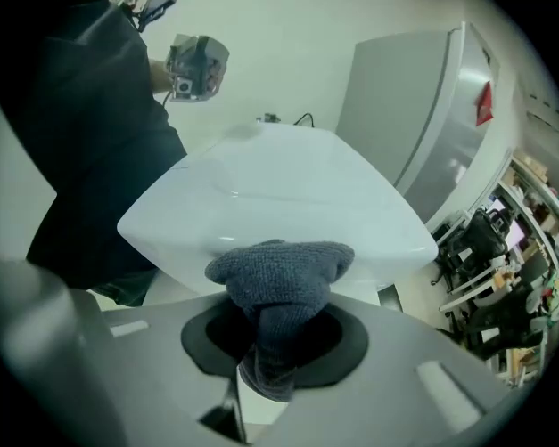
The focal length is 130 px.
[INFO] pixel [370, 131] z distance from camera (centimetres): 40.3
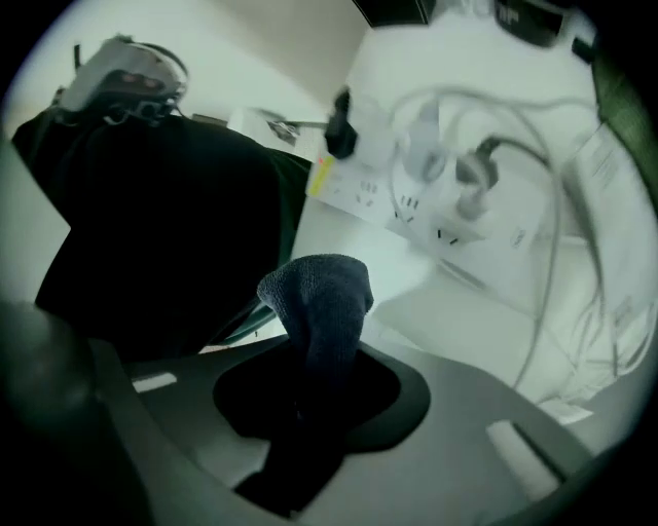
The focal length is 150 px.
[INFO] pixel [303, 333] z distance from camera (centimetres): 8.1
